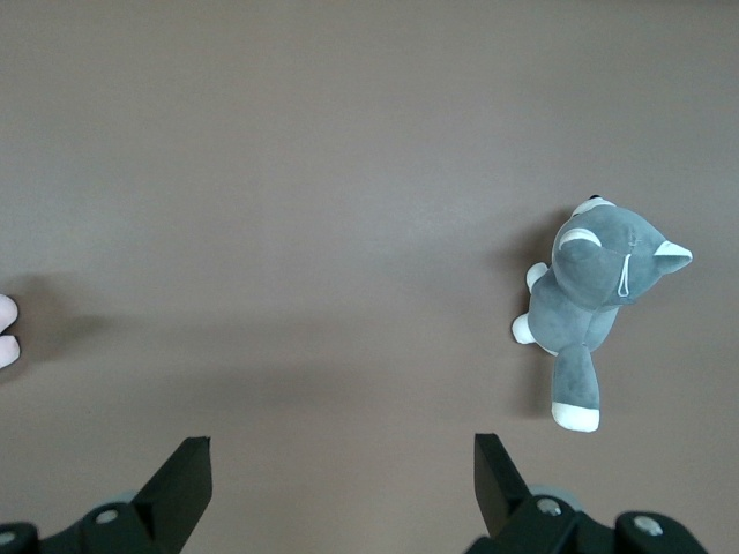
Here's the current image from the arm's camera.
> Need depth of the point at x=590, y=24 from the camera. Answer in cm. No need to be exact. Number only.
59
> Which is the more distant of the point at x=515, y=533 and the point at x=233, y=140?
point at x=233, y=140
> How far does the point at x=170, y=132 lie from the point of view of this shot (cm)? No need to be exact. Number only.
59
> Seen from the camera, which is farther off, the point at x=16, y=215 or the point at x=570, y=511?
point at x=16, y=215
